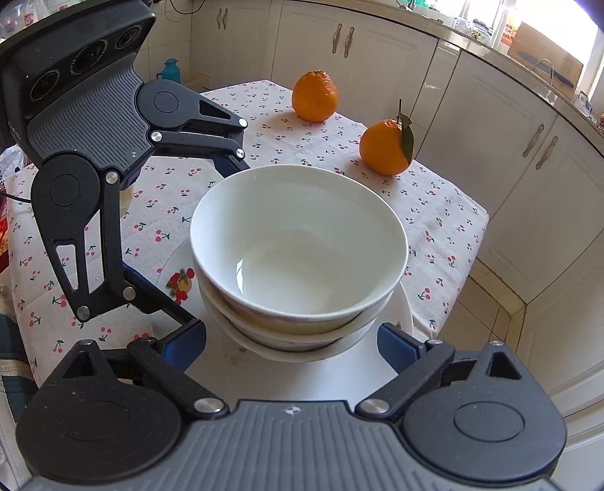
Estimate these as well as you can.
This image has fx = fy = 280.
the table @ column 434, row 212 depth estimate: 13.9 in.
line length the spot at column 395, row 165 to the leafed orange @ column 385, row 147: 1.1 in.
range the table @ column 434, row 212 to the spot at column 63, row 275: 15.9 in.
